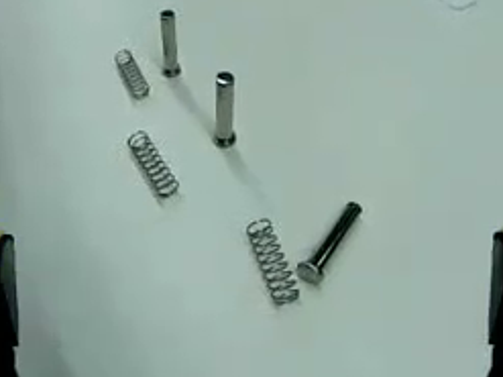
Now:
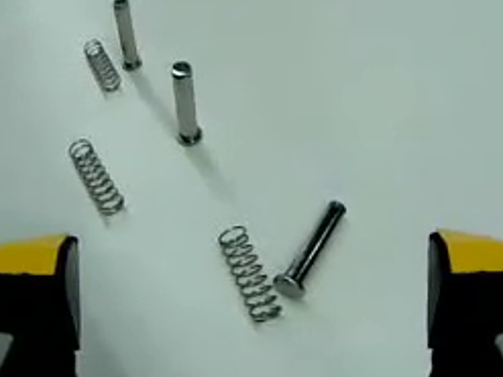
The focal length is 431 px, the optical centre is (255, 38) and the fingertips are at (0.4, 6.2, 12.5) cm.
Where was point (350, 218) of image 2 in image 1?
[364, 218]
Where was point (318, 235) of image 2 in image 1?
[336, 231]
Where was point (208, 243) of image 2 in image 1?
[236, 233]
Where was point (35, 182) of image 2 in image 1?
[77, 174]
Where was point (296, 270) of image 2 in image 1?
[316, 259]
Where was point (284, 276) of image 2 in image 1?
[306, 263]
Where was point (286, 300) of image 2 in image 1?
[304, 285]
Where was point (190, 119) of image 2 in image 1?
[227, 123]
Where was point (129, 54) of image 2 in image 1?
[170, 61]
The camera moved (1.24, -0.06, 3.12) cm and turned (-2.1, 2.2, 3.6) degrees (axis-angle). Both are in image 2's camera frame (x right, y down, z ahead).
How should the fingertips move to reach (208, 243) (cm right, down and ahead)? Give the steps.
Same point in image 1: (236, 233)
Lens distortion: significant, but it mostly cancels in the depth
Corrected for the turn = (236, 233) rotated by (2.1, -2.2, -3.6) degrees = (231, 216)
Shift in y = 216 - 243 = -27 px
Pixels from centre = 216 - 38 = 178 px
Depth = (focal length * move down - pixels from centre * move ahead) / shift = (431 * (-0.06) - 178 * 3.12) / (-27) = (-25.86 - 555.36) / (-27) = -581.22 / (-27) = 21.5 cm
Right of the camera ≈ -2.6 cm
Down from the camera ≈ 11.2 cm
Offset = (right, down, depth) - fingertips = (-2.6, 11.2, 21.5) - (0.4, 6.2, 12.5) = (-3.0, 5.0, 9.0) cm
Would the fingertips close on that exact spot? no
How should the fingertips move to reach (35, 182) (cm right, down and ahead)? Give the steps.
Same point in image 1: (77, 174)
Lens distortion: too large to triangulate
Estimated depth ≈ 23.1 cm
Right of the camera ≈ -13.6 cm
Down from the camera ≈ 8.9 cm
Offset = (right, down, depth) - fingertips = (-13.6, 8.9, 23.1) - (0.4, 6.2, 12.5) = (-14.0, 2.7, 10.6) cm
Would the fingertips close on that exact spot? no
